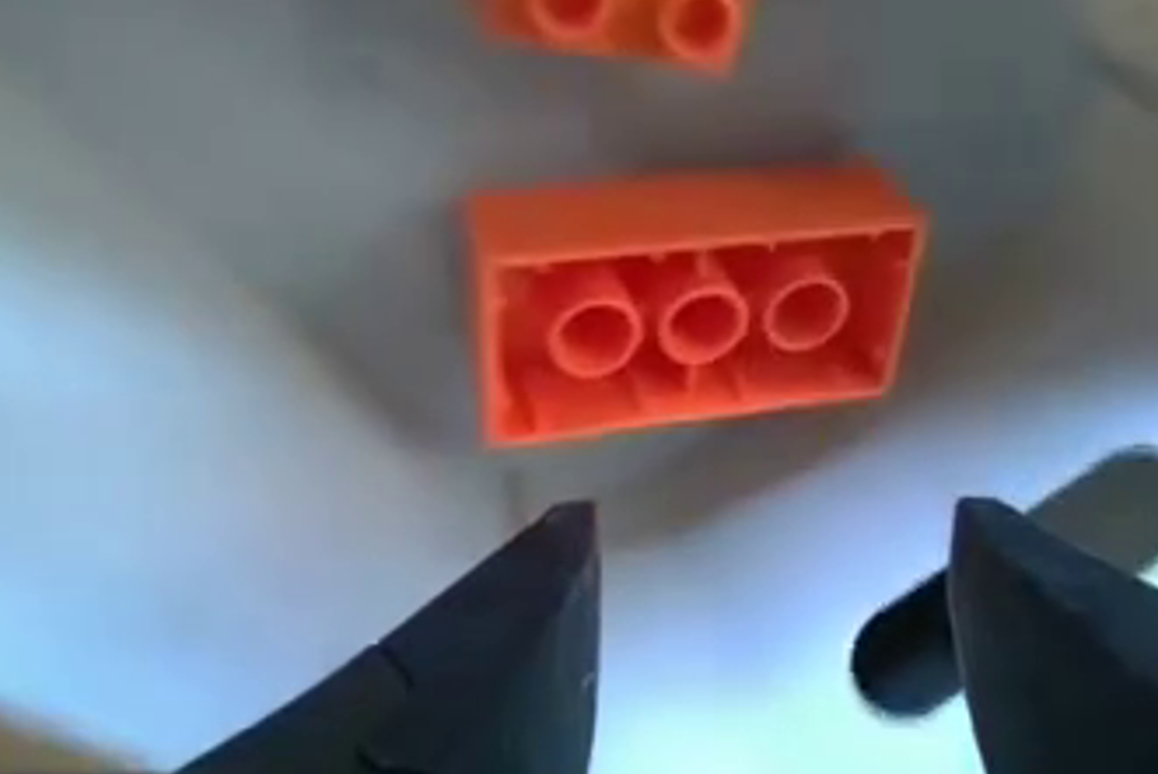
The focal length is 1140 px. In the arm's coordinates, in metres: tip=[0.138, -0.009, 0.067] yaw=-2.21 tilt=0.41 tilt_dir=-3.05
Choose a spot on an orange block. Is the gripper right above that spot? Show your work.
Orange block: pixel (683, 295)
Spot straight below the gripper: (631, 215)
Gap right in the image ≈ 0.005 m
Gap up in the image ≈ -0.009 m
Image right, in the arm's axes = (cos(yaw), sin(yaw)) = (cos(-2.21), sin(-2.21)) = (-0.597, -0.803)
Image up, in the arm's axes = (-sin(yaw), cos(yaw)) = (0.803, -0.597)
Move = gap right × image right + gap up × image up = 0.005 × (-0.597, -0.803) + (-0.009) × (0.803, -0.597) = (-0.010, 0.001) m
Goal = tip + move = (0.138, -0.009) + (-0.010, 0.001) = (0.128, -0.008) m
Length of the move = √((-0.010)² + 0.001²) = 0.010 m
Lined up (within 0.02 m)? 0.010 < 0.02, so yes
